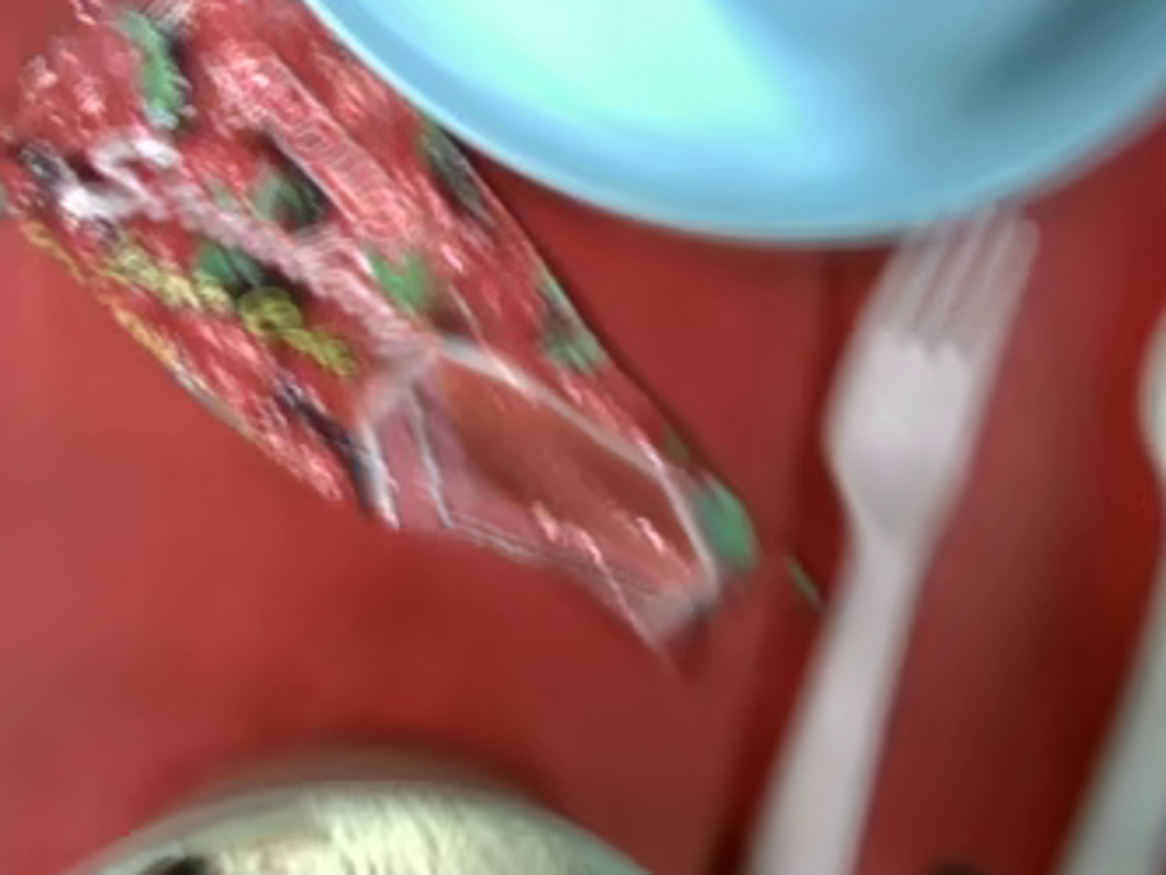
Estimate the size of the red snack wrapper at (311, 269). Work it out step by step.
Real size ≈ 13.1 cm
Edge pixels: (73, 31), (675, 633)
Size in pixels = sqrt((675 - 73)^2 + (633 - 31)^2) = 851 px
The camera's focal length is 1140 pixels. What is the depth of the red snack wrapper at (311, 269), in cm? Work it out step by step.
Distance from the camera = focal length * real size / size in pixels = 1140 * 13.1 / 851 = 17.5 cm
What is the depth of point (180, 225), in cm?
16.7
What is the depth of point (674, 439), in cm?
19.1
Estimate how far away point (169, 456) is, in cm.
17.6
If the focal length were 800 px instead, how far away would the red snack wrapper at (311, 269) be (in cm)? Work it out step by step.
Distance from the camera = focal length * real size / size in pixels = 800 * 13.1 / 851 = 12.3 cm
